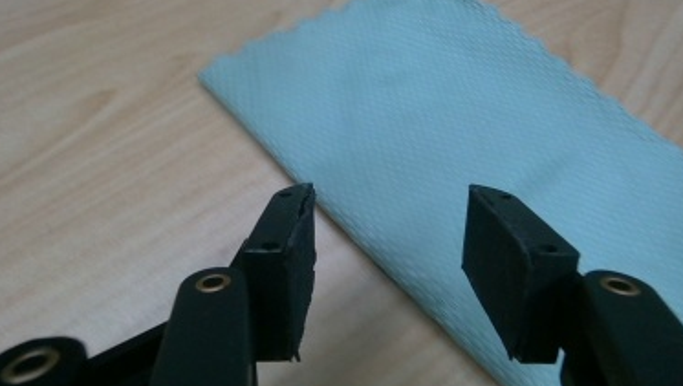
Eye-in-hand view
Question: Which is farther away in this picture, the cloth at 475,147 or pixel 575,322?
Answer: the cloth at 475,147

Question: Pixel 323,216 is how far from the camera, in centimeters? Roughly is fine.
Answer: 14 centimeters

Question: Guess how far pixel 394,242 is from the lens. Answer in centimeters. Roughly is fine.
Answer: 14 centimeters

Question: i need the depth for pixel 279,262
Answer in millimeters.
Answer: 70 millimeters

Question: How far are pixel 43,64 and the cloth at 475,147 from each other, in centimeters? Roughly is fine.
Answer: 19 centimeters

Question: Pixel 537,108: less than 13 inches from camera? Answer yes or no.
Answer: yes

